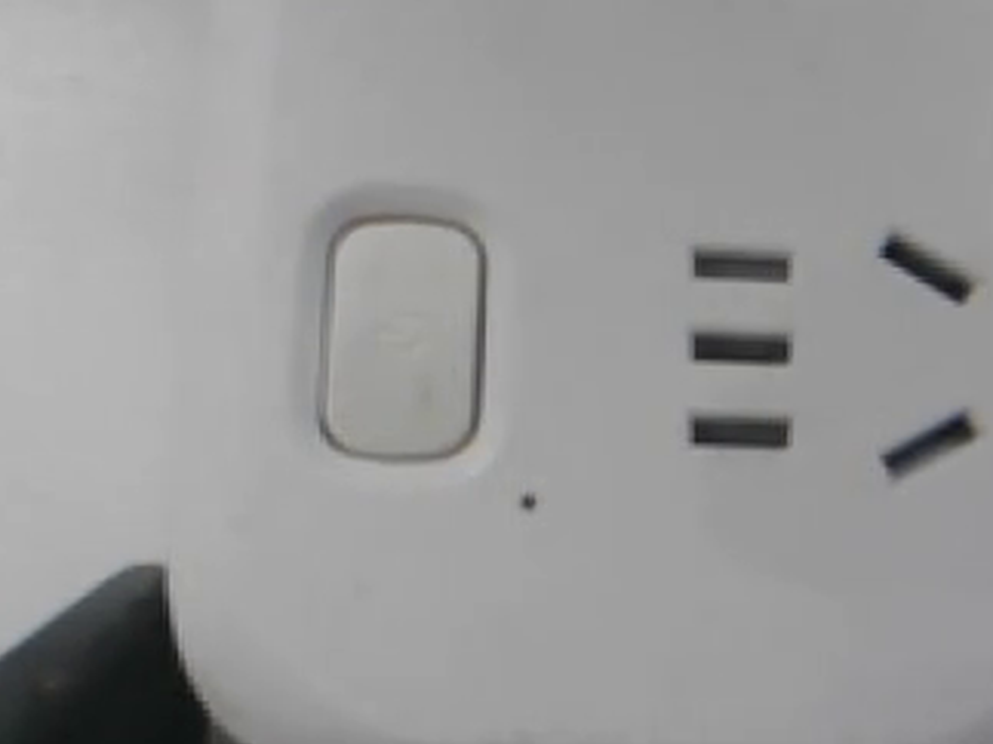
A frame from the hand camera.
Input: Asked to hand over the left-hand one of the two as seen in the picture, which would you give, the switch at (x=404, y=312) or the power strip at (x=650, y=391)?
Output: the switch
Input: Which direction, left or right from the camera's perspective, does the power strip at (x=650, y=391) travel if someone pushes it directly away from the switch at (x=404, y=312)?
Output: right
